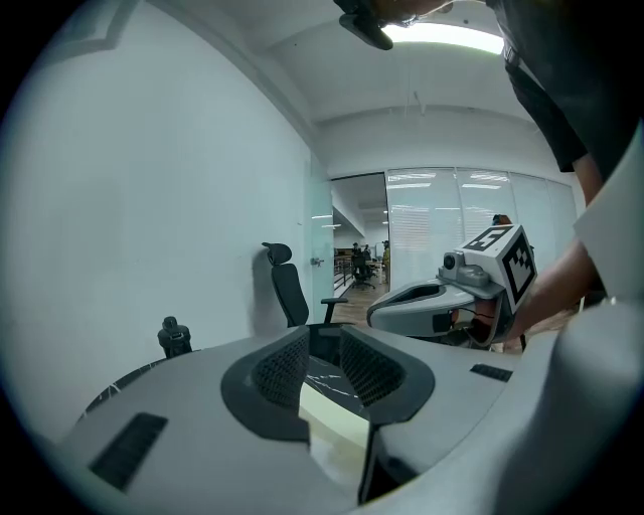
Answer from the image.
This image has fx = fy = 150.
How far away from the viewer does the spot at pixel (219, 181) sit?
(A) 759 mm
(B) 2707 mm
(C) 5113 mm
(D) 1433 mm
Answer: (A)
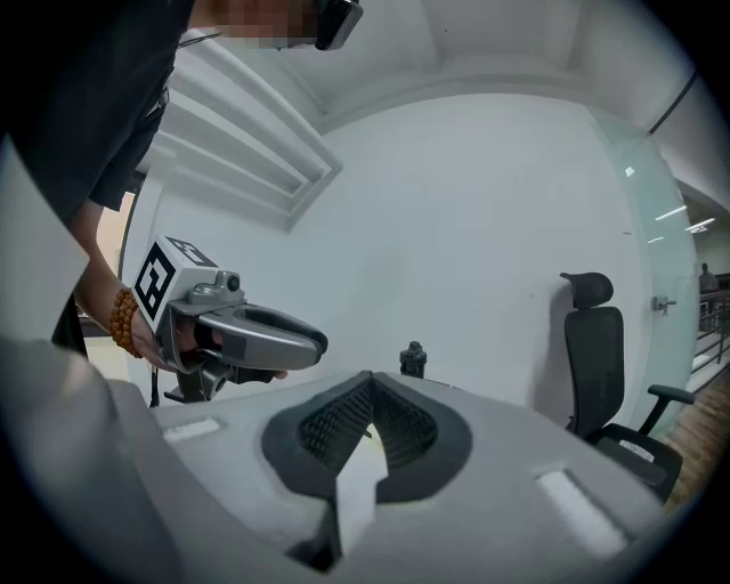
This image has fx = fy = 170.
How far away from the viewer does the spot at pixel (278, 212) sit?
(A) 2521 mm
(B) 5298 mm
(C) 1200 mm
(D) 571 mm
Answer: (C)
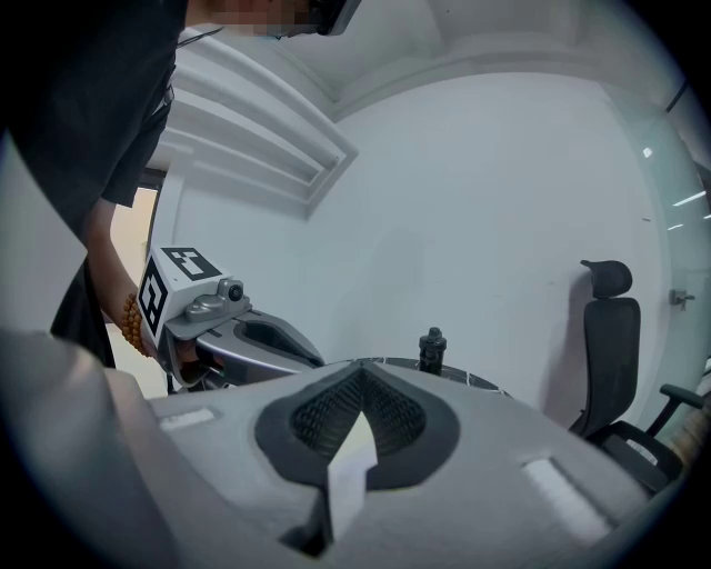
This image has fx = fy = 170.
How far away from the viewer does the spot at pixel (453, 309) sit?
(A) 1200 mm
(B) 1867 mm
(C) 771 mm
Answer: (C)
